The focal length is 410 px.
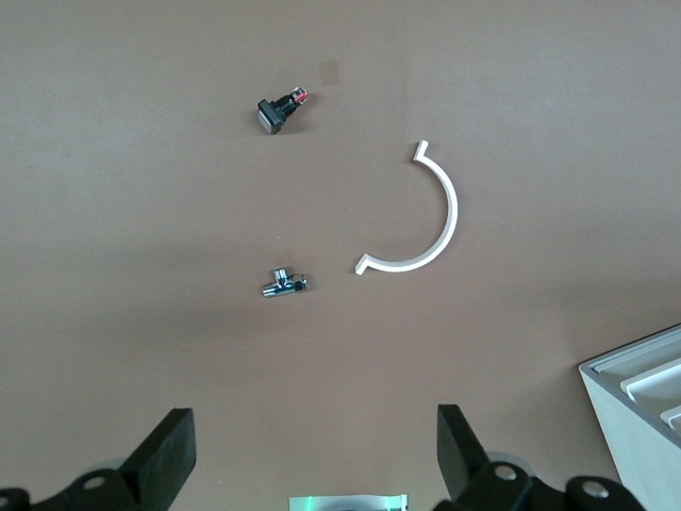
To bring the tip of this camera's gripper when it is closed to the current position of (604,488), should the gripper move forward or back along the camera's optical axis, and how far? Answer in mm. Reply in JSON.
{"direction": "back", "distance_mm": 70}

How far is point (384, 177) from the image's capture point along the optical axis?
55.0 centimetres

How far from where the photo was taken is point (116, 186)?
552 millimetres

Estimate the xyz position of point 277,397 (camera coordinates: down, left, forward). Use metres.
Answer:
(0.207, 0.101, 0.621)

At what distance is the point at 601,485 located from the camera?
94 millimetres

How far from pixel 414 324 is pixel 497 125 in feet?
0.959

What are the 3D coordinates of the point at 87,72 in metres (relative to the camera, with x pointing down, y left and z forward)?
(-0.238, 0.326, 0.520)

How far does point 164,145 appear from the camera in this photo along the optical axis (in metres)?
0.540

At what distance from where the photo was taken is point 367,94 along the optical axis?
52.7 centimetres

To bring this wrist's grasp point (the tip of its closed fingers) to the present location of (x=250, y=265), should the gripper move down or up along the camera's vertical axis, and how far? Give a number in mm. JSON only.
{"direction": "up", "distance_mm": 55}

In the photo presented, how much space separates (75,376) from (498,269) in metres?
0.641

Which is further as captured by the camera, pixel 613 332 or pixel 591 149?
pixel 613 332

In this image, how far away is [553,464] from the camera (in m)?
0.646

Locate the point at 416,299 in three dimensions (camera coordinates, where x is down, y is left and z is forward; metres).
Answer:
(0.056, -0.103, 0.587)

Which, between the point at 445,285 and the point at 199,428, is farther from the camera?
the point at 199,428

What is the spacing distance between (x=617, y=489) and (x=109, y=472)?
0.416 ft

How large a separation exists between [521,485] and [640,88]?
60.9 cm

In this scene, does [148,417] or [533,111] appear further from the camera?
[148,417]

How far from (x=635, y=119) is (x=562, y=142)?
0.319ft

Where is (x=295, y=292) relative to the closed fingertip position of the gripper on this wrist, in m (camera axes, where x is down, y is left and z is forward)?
(-0.018, 0.057, 0.412)

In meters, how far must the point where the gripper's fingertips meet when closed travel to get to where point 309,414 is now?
0.497

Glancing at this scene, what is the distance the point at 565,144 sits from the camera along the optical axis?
540mm

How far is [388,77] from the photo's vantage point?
52.2cm

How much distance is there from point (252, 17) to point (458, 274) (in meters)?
0.427

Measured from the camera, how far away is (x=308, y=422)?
630 mm
